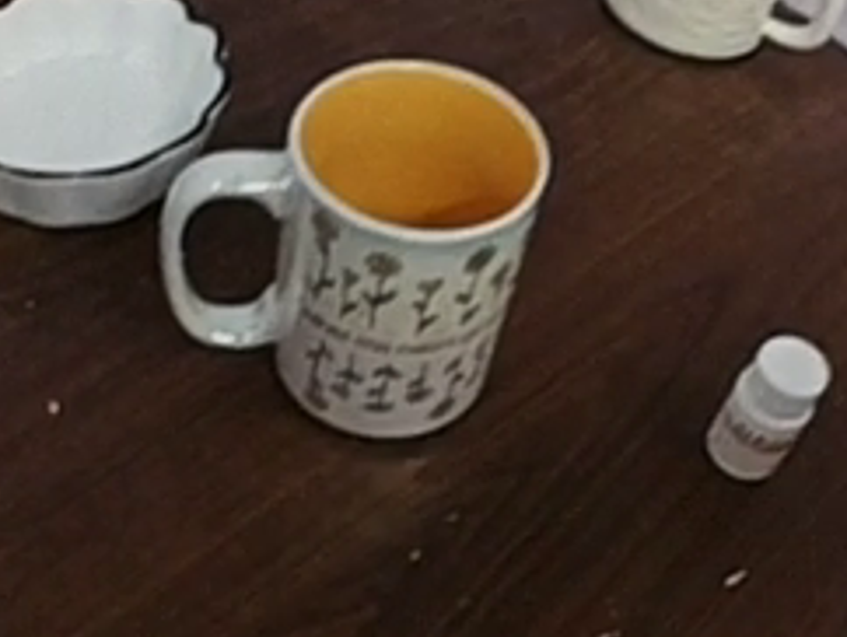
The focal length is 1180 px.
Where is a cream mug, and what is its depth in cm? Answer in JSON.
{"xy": [407, 180], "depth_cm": 43.8}
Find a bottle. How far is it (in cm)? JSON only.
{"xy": [771, 400], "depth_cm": 44.6}
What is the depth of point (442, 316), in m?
0.397
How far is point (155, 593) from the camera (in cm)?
39.3
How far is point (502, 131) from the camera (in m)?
0.414
